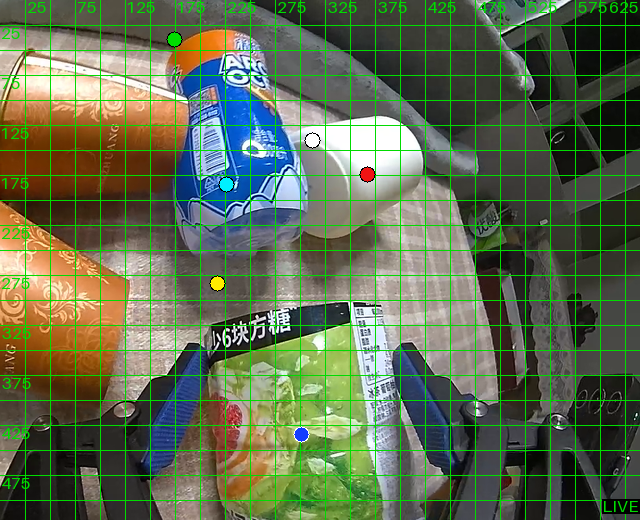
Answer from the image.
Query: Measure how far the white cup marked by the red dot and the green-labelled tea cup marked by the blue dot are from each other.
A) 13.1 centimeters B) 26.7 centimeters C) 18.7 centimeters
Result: A
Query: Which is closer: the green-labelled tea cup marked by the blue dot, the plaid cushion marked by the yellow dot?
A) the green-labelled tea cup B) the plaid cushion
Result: A
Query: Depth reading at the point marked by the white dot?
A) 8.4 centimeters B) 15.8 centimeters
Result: B
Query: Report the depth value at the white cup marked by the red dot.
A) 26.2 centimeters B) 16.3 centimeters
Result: B
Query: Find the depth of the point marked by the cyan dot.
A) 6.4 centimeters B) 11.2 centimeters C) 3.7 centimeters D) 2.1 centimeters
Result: B
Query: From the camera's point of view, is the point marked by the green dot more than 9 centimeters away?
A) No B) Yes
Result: B
